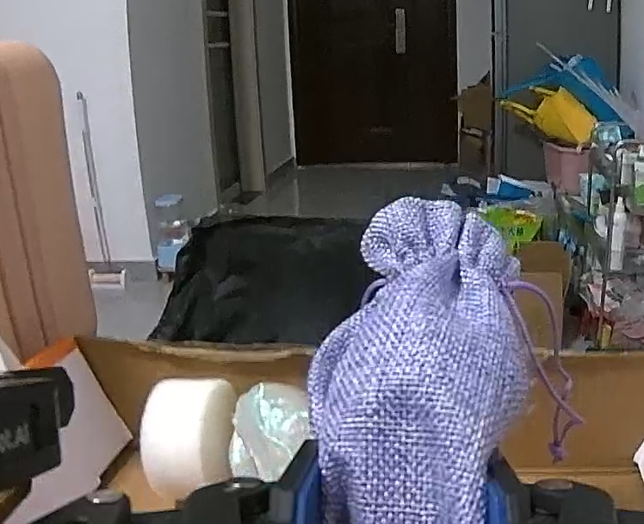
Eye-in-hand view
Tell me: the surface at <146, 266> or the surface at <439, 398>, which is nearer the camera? The surface at <439, 398> is nearer the lens.
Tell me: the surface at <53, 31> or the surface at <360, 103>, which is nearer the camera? The surface at <53, 31> is nearer the lens.
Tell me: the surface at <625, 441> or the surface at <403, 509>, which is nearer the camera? The surface at <403, 509> is nearer the lens.
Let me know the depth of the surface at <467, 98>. I'd say 4.08 m.
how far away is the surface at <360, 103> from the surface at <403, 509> approx 4.56 m
